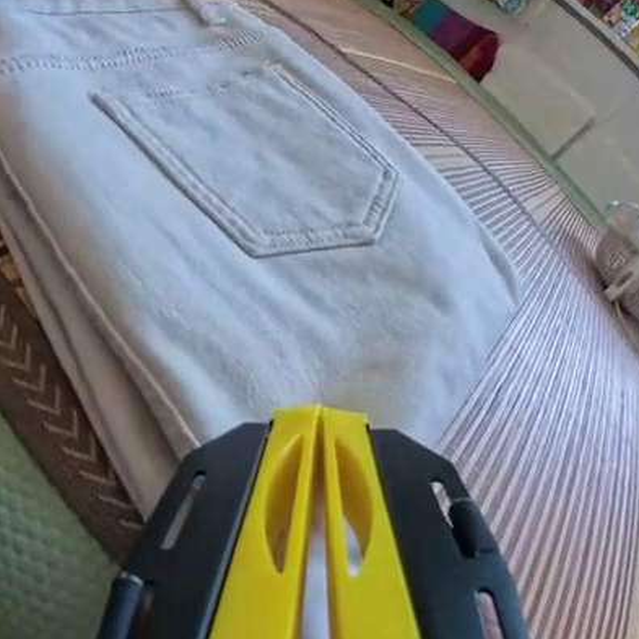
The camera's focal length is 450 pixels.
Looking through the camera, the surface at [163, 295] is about 25.9 cm away.
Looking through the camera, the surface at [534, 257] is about 94.5 cm away.
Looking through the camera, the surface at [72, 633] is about 18.2 cm away.
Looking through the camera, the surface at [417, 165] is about 52.0 cm away.
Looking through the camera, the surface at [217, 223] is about 32.8 cm away.
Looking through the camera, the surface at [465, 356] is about 40.1 cm away.
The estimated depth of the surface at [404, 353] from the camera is 34.7 cm.
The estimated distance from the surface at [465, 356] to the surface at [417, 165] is 24.5 cm.
